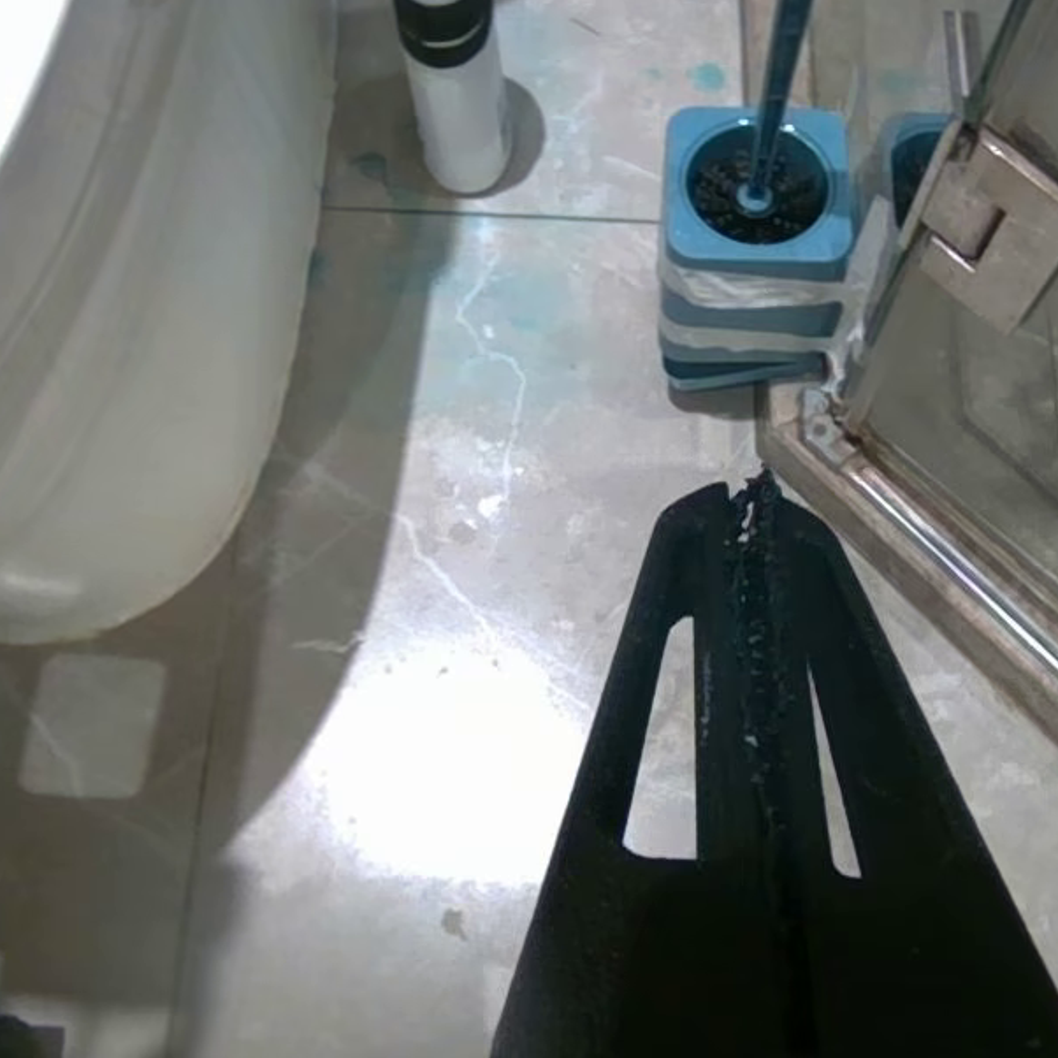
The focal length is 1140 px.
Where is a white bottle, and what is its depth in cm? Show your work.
Location: (471, 102)
Endpoints: (407, 73), (499, 59)
Size in the image = √((499 − 407)² + (73 − 59)²) = 93 px
True size ≈ 5.5 cm
Depth = focal length × true size / size in the image = 1140 × 5.5 / 93 = 67.4 cm
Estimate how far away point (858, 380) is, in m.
0.599
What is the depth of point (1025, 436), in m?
0.535
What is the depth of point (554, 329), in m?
0.750
